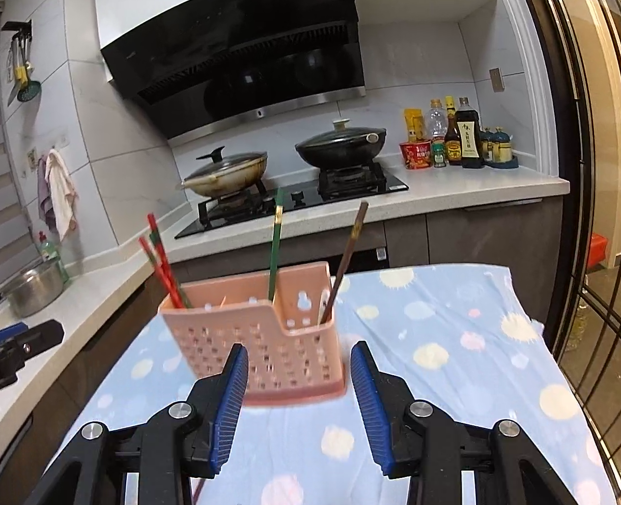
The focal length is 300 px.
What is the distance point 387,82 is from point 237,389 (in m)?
1.362

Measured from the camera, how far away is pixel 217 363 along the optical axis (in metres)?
0.313

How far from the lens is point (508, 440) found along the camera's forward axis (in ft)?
0.185

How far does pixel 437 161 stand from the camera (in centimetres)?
108.6

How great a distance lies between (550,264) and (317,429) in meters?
0.982

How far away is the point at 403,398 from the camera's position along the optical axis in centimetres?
8.2

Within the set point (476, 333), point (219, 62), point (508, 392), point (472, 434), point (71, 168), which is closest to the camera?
point (472, 434)

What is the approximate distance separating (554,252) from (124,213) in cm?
147.8

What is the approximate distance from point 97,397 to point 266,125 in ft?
3.906

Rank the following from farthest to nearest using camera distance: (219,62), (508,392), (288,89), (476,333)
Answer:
(288,89), (219,62), (476,333), (508,392)

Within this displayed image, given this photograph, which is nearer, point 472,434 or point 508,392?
point 472,434

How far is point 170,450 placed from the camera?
0.055 m

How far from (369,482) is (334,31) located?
1.157 meters

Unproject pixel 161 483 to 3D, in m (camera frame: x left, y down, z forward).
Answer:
(0.032, 0.048, 0.045)

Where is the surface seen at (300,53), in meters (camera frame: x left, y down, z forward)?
(0.030, -0.749, 0.968)

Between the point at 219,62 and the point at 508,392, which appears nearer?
the point at 508,392

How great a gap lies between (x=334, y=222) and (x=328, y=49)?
0.700m

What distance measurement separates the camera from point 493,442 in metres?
0.059

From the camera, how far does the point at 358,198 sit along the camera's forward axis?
33.81 inches

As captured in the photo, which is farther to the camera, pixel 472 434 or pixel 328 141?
pixel 328 141

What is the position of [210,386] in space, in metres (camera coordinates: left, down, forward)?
(0.032, 0.042, 0.087)

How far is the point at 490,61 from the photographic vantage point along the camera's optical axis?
0.888m

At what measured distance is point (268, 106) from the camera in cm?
115.4
